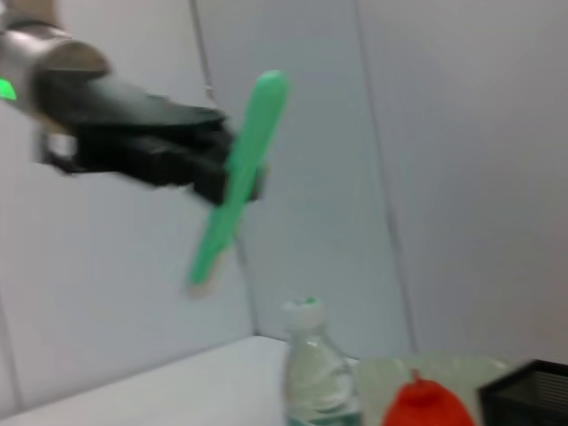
Find the distance between the orange at 420,414 and the surface at 221,324.
(1) 92.4 cm
(2) 57.7 cm
(3) 22.6 cm
(4) 36.1 cm
Answer:
2
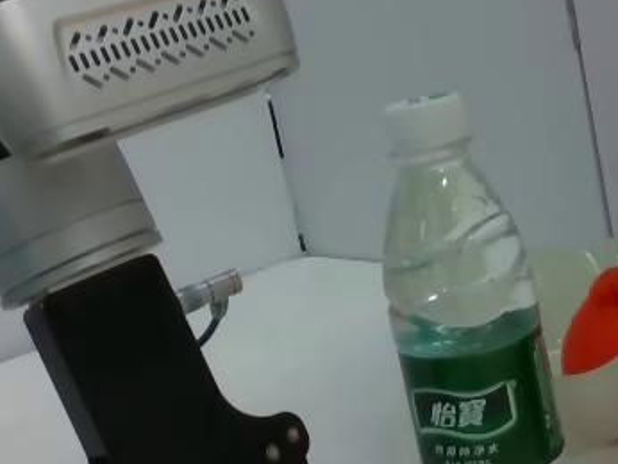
Find the distance between the surface at 218,343 and the bottle at 477,361.
(1) 7.1 cm
(2) 23.5 cm
(3) 42.8 cm
(4) 12.9 cm
Answer:
3
